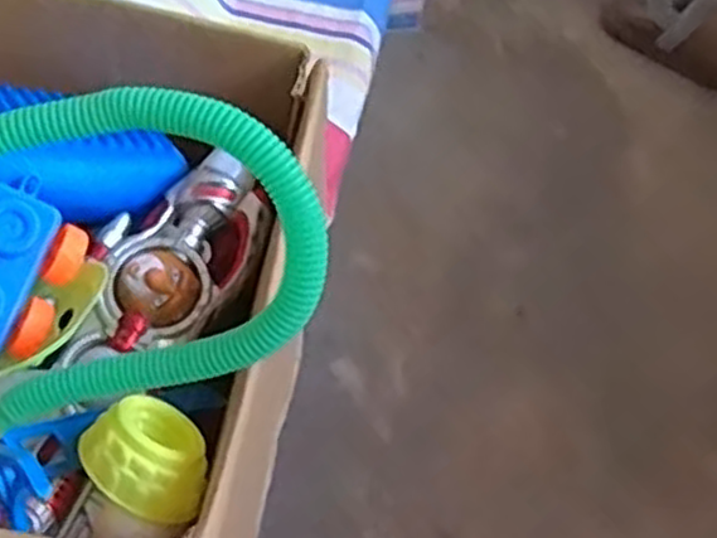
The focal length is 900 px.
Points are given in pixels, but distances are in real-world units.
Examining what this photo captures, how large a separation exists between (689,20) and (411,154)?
1.689ft

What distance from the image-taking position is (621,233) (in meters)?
1.338

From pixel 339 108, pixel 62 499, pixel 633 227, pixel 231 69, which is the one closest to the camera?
pixel 62 499

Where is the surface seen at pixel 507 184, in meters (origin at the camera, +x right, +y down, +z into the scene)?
(0.209, -0.120, 1.299)

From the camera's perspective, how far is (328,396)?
3.417 ft

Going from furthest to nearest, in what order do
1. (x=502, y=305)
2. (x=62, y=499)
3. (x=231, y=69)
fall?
(x=502, y=305) → (x=231, y=69) → (x=62, y=499)

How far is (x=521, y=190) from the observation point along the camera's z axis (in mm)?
1302

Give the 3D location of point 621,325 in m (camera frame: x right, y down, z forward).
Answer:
(0.339, 0.074, 1.197)

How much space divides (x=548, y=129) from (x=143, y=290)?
1.038 meters

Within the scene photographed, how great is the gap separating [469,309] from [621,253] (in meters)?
0.287

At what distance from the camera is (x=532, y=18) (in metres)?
1.504

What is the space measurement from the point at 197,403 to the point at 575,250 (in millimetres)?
867

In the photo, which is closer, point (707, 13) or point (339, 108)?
point (339, 108)

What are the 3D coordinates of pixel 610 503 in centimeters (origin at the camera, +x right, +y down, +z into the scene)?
(29.0, 27.2, 106.7)

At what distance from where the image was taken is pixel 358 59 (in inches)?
36.56

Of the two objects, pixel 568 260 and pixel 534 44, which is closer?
pixel 568 260

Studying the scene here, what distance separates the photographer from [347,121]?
88.2cm

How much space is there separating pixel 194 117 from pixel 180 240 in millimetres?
154

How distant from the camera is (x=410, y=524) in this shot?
97.5cm

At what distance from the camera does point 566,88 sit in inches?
57.78

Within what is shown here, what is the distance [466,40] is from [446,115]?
0.651 ft

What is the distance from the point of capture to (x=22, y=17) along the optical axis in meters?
0.569

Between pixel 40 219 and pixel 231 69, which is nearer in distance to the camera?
pixel 40 219
